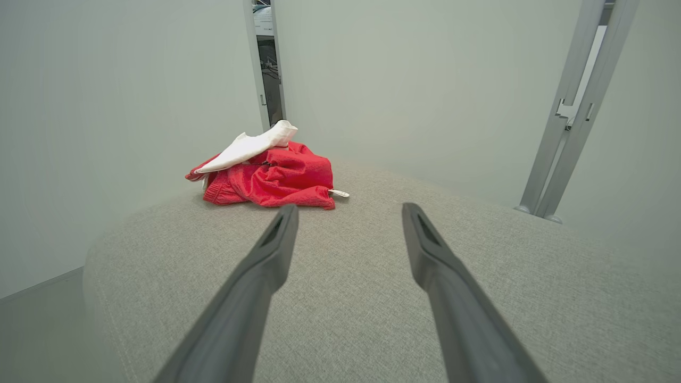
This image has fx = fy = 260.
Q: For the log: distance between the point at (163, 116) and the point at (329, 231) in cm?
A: 68.9
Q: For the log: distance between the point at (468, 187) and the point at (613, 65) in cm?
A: 39.0
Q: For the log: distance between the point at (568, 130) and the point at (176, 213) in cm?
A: 79.1
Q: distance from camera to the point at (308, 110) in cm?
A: 110.4
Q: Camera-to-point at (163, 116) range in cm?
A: 75.1
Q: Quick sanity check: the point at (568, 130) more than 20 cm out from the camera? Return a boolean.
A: true
